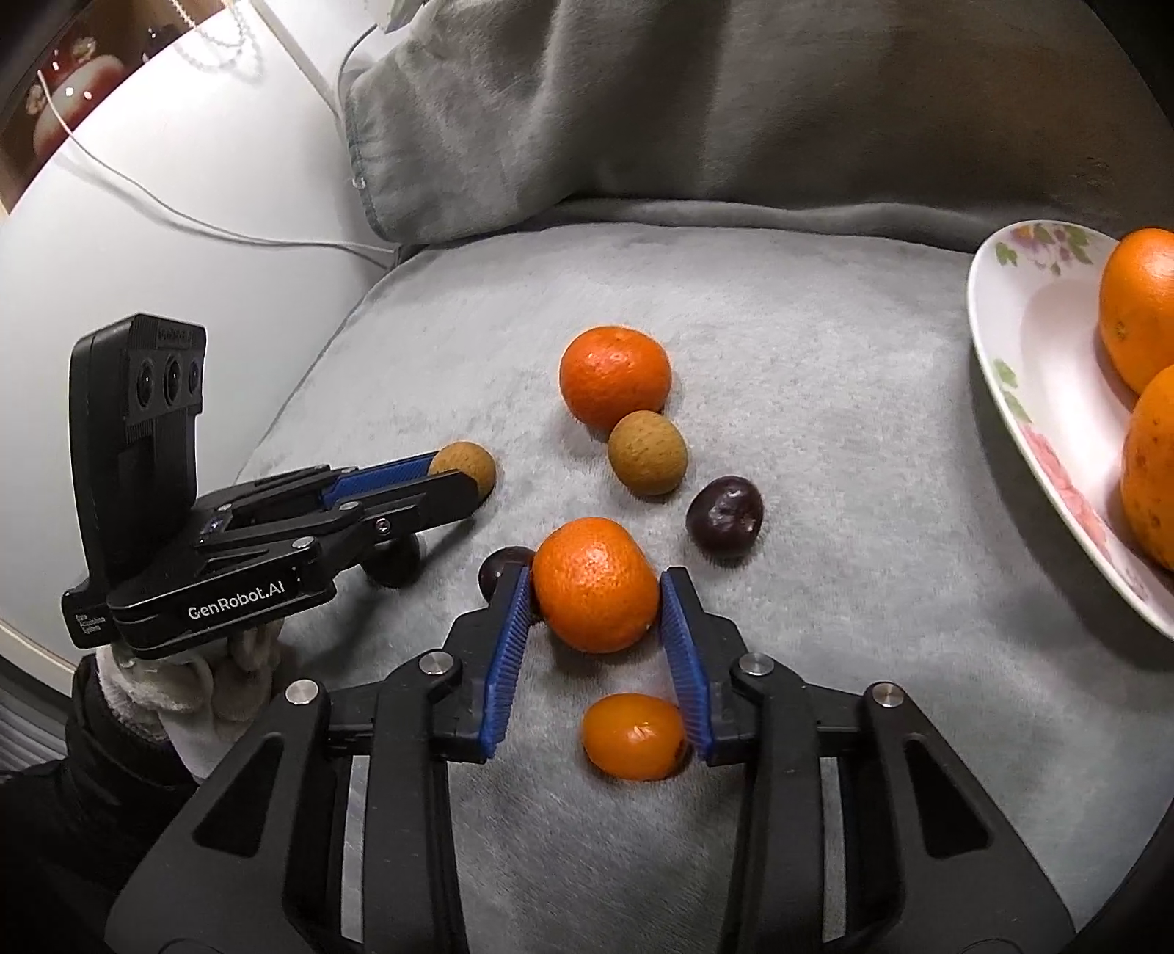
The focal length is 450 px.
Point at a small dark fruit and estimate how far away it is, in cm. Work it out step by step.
Pixel: (723, 521)
Opposite edges: (707, 553), (744, 478)
Span in the image = √((744 − 707)² + (553 − 478)²) = 84 px
Actual span ≈ 2.3 cm
Depth = focal length × actual span / span in the image = 450 × 2.3 / 84 = 12.3 cm
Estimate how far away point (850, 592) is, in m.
0.10
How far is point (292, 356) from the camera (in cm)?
34.7
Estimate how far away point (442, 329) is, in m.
0.27
